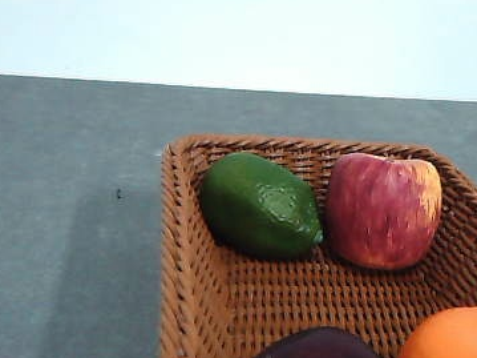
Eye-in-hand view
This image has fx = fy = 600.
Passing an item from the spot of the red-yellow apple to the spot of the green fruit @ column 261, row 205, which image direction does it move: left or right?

left

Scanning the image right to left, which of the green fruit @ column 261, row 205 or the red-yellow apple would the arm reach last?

the green fruit

